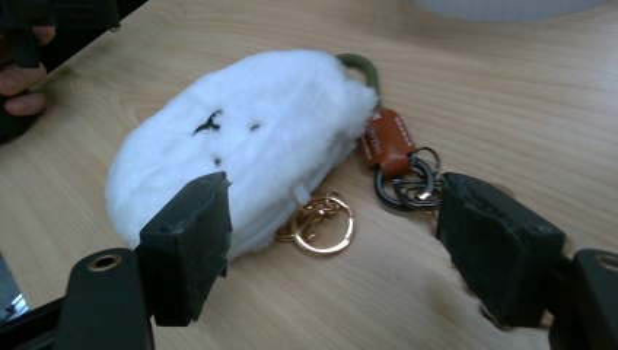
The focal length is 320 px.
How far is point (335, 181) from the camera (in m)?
0.163
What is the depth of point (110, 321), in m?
0.049
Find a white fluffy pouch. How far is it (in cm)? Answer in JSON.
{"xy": [263, 123], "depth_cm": 15.9}
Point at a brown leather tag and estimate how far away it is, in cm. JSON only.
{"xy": [386, 145], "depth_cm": 15.5}
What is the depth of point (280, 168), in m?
0.138
